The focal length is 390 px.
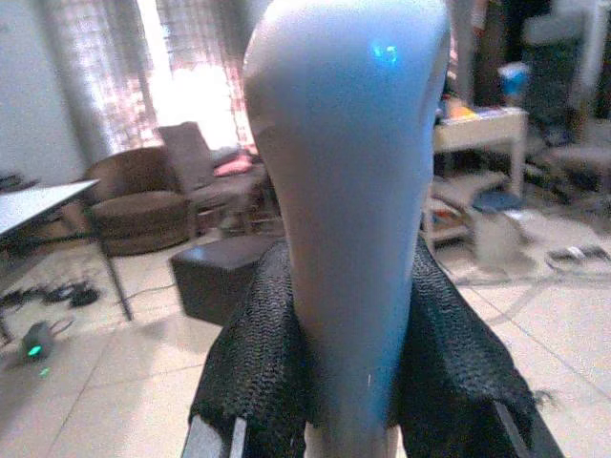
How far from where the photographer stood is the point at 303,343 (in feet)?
0.209

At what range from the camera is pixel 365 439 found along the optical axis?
2.95 inches

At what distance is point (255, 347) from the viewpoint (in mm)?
62

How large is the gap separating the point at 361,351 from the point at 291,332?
0.012 meters

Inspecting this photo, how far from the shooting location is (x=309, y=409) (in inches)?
2.61

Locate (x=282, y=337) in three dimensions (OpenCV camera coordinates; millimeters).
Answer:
(-4, 17, 63)

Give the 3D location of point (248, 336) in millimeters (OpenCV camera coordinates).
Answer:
(-10, 17, 64)

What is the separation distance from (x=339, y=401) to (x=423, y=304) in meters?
0.022

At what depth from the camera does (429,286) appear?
70 millimetres

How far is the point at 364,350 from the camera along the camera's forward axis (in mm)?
61

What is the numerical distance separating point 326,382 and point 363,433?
1.8cm

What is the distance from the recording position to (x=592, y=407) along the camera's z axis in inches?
39.61

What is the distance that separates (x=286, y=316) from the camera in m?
0.066

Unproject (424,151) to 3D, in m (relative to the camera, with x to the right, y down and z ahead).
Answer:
(0.019, -0.013, 0.063)

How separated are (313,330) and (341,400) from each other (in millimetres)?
15

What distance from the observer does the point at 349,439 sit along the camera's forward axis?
0.074m
